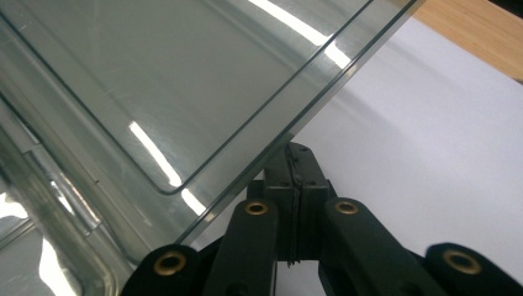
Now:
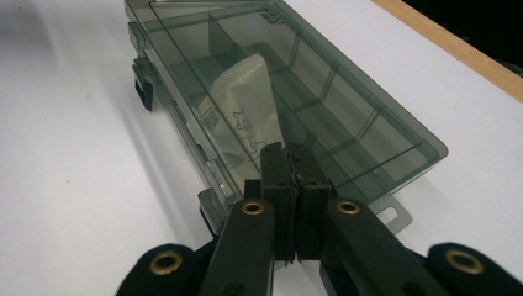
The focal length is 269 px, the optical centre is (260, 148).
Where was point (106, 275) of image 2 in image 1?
out of view
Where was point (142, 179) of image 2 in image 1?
out of view
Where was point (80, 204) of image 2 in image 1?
out of view
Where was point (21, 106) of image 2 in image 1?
out of view
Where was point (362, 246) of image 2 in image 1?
on the gripper
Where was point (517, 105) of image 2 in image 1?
[421, 33]
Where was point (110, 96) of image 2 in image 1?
out of view
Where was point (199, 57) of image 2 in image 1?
out of view
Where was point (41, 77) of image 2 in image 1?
out of view
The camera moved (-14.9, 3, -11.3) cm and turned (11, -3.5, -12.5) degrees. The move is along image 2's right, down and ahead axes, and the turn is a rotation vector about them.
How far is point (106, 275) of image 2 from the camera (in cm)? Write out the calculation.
Match in image 1: out of view, so can't triangulate
Estimated depth ~ 13.9 cm
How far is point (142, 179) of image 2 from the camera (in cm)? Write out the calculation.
Match in image 1: out of view, so can't triangulate
Estimated depth ~ 17.4 cm
